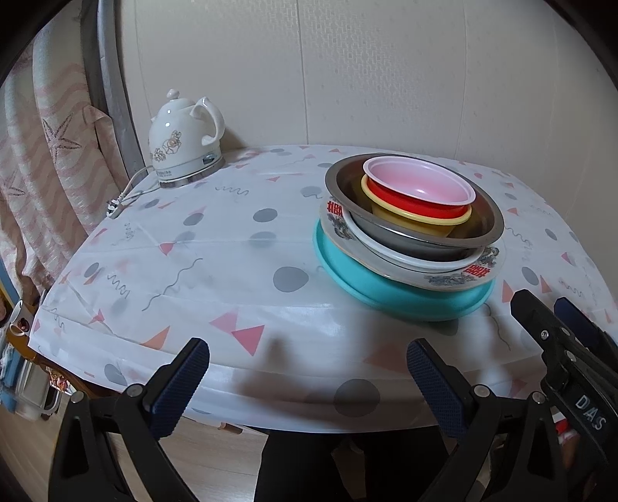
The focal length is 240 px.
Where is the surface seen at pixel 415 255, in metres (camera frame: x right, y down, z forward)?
(0.082, -0.009, 0.167)

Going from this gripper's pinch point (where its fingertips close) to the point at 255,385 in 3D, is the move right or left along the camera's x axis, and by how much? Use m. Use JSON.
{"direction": "left", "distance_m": 0.034}

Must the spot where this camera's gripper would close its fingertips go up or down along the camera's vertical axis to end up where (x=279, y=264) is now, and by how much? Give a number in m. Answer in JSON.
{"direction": "up", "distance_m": 0.038}

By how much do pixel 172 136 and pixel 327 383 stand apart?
0.436 metres

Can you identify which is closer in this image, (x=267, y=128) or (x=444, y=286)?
(x=444, y=286)

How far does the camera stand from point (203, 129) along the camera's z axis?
13.90 inches

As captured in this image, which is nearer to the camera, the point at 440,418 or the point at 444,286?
the point at 440,418

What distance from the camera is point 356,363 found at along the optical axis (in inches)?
5.83

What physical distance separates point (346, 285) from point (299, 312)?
4.2 cm

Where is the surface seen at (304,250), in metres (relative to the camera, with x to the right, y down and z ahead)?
(-0.002, -0.017, 0.230)

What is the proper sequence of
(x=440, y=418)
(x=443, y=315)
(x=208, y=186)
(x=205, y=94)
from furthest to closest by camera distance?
(x=205, y=94)
(x=208, y=186)
(x=443, y=315)
(x=440, y=418)

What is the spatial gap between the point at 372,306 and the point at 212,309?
12.9cm

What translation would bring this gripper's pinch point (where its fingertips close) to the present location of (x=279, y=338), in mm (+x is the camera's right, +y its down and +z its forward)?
(-19, 16, 34)

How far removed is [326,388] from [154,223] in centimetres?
31.9

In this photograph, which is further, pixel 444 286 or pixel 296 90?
pixel 296 90

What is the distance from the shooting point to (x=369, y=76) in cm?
37.3

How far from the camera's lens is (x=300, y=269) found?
21.2cm

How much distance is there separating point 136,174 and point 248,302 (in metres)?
0.415

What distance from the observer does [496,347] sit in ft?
0.459

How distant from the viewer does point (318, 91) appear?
408mm

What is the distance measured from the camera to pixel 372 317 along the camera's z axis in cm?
17.3

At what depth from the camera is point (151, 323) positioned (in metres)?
0.174

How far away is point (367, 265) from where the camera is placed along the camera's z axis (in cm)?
16.1

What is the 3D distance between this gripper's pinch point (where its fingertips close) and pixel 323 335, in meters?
0.039

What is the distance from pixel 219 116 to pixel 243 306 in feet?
1.105

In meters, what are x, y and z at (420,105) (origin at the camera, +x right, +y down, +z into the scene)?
(0.262, -0.375, 0.406)

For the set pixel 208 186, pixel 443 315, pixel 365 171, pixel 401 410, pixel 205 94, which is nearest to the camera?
pixel 401 410
